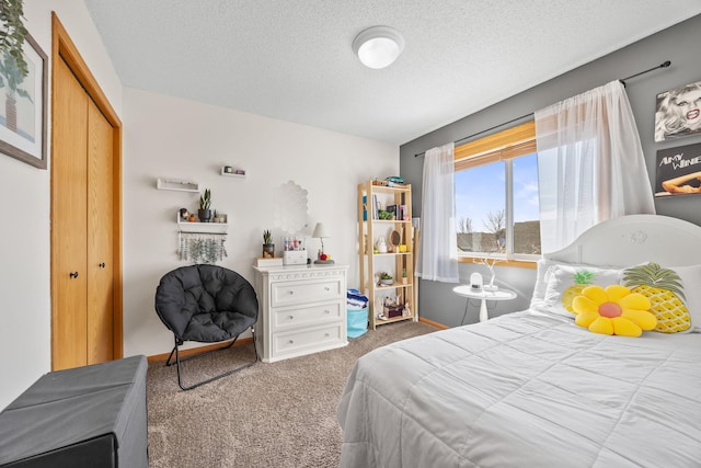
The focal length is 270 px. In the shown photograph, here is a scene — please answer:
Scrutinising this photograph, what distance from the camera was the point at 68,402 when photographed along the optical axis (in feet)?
2.68

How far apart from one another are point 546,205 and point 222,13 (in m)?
2.77

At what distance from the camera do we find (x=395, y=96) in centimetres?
268

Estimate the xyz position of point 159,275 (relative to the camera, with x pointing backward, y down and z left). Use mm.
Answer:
(-2615, 399, 1830)

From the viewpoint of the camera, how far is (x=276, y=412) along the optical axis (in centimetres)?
181

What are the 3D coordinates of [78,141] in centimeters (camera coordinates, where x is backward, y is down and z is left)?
(-164, -55, 164)

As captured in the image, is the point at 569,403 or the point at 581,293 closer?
the point at 569,403

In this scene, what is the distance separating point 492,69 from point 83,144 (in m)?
3.00

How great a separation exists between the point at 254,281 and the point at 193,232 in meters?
0.79

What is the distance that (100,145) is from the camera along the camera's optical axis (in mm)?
2064

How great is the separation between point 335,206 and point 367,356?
8.09ft

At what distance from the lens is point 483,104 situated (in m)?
2.84

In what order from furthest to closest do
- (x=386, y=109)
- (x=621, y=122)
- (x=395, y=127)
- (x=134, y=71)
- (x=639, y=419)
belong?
(x=395, y=127)
(x=386, y=109)
(x=134, y=71)
(x=621, y=122)
(x=639, y=419)

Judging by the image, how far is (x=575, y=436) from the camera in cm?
68

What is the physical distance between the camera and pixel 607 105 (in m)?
1.98

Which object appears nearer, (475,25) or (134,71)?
(475,25)

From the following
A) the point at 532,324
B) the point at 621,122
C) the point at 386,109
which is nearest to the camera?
the point at 532,324

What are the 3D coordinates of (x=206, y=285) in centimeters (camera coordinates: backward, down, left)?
(-257, 48, 136)

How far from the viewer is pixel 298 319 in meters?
2.74

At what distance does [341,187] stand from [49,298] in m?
2.82

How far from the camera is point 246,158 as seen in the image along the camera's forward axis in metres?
3.01

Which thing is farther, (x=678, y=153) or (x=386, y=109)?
(x=386, y=109)

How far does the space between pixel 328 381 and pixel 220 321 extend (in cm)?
104
